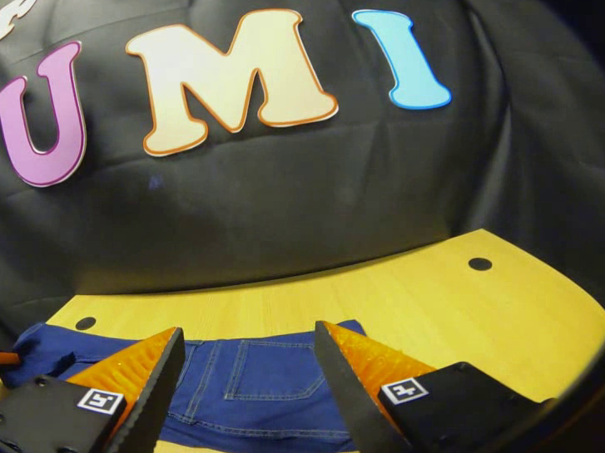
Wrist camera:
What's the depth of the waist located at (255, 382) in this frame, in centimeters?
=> About 26.9 centimeters from the camera.
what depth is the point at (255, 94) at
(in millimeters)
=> Depth: 404 millimeters.
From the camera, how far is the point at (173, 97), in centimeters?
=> 36.7 centimeters.
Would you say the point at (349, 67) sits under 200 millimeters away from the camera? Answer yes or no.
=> no
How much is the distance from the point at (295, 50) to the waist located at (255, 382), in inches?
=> 23.9 inches or so.
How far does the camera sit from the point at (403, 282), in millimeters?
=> It's about 489 millimeters away.
